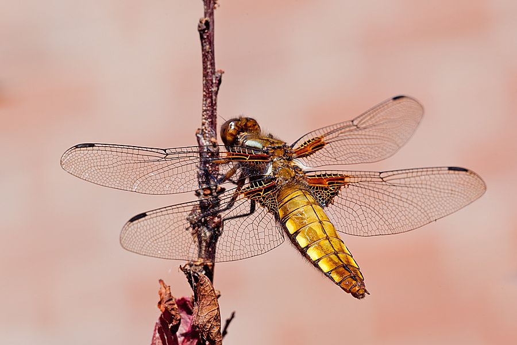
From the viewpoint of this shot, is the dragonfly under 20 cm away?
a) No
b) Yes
b
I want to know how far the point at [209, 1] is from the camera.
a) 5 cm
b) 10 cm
b
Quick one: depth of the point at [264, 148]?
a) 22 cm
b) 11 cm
b
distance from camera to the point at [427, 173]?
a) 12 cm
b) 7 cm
a
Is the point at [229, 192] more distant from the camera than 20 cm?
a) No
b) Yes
a
